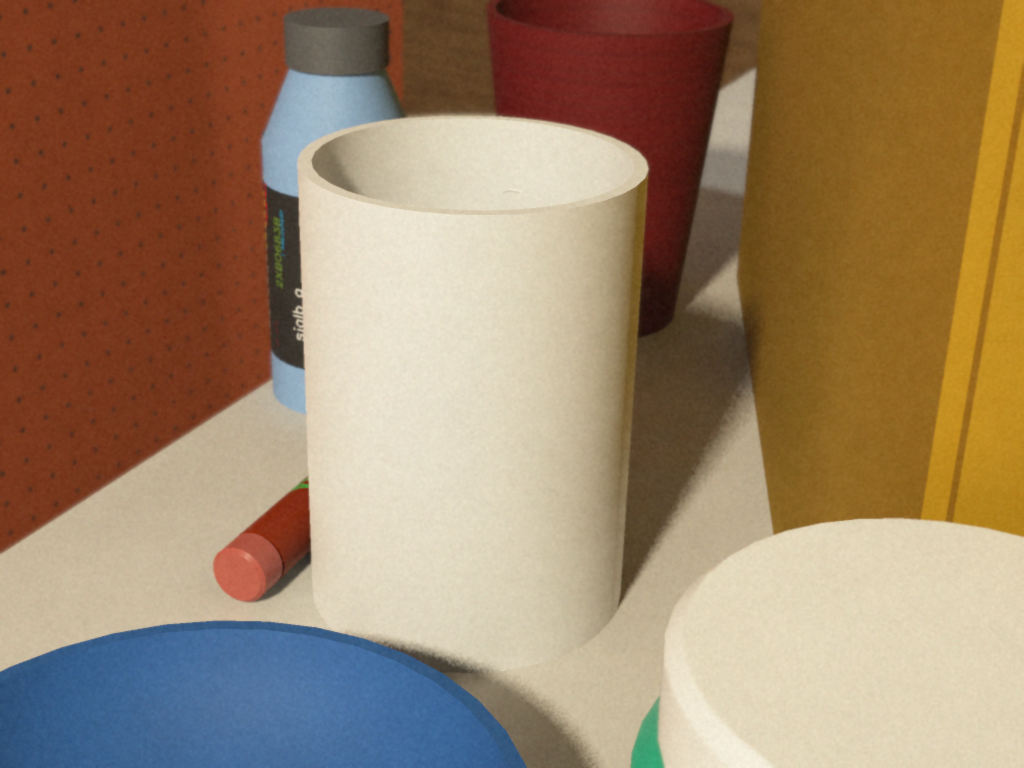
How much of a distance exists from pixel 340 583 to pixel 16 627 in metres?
0.078

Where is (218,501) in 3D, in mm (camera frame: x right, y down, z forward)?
(-80, 32, 406)

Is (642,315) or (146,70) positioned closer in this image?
(642,315)

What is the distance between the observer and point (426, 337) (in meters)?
0.305

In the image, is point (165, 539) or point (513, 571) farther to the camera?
point (165, 539)

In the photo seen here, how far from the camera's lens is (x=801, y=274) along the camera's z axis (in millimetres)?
370

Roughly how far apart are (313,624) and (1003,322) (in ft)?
0.670

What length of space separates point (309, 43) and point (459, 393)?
0.151 m

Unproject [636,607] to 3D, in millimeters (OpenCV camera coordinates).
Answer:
(30, 54, 364)

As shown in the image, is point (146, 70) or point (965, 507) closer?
point (965, 507)

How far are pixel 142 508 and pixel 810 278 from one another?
186 mm

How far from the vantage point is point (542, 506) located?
32.4cm

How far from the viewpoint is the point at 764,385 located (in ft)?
1.459

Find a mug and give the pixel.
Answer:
(469, 382)

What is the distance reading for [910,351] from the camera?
228 mm

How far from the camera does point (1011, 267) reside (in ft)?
0.632

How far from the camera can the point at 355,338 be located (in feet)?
1.026

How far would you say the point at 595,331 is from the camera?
31.5 centimetres
